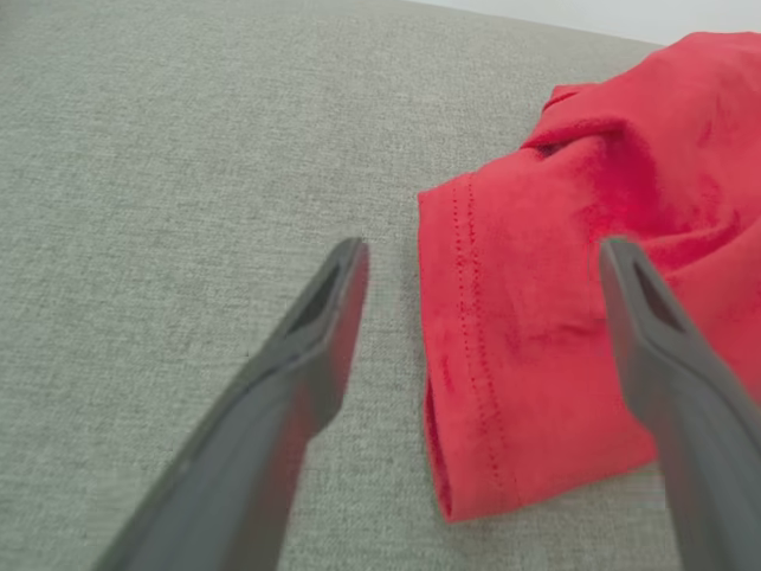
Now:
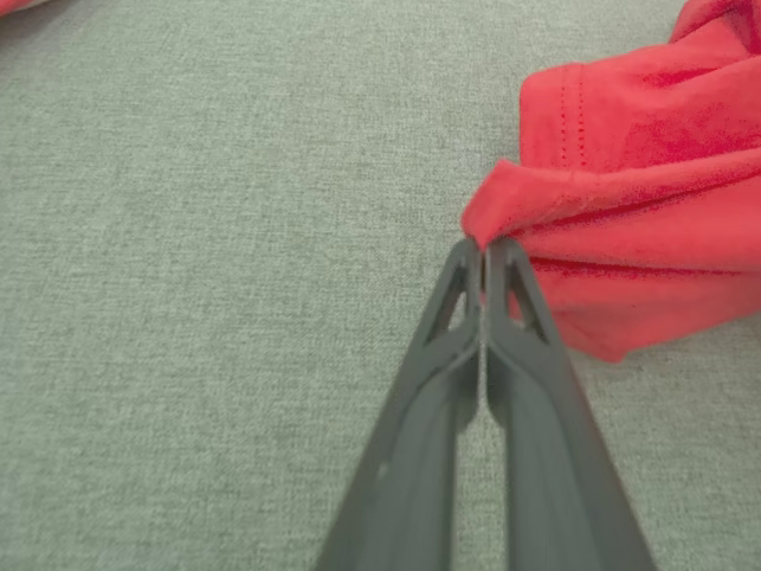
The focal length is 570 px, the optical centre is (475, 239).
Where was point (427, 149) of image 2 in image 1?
[237, 220]
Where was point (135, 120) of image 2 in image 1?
out of view
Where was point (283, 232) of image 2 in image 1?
[58, 298]
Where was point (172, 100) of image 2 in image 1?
out of view
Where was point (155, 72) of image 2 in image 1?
out of view
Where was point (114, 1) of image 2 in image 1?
out of view
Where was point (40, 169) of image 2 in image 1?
out of view
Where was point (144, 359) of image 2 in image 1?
out of view
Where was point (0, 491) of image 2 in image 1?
out of view
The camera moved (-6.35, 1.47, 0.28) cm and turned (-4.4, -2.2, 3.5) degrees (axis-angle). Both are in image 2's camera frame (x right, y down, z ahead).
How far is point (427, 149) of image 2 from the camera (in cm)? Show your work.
Same point in image 1: (237, 220)
Lens distortion: small
With the camera's turn undone = (237, 220) rotated by (4.4, 2.2, -3.5) degrees = (259, 190)
Disparity in x = 259 − 427 = -168 px
Pixels from centre = 259 − 475 = -216 px
Depth = (focal length × move right − pixels from centre × move ahead) ÷ disparity = (570 × (-6.35) − (-216) × 0.28) ÷ (-168) = (-3619.5 − (-60.48)) ÷ (-168) = -3559.02 ÷ (-168) = 21.2 cm
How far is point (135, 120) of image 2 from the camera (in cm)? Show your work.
Same point in image 1: out of view, so can't triangulate
Estimated depth ≈ 20.6 cm
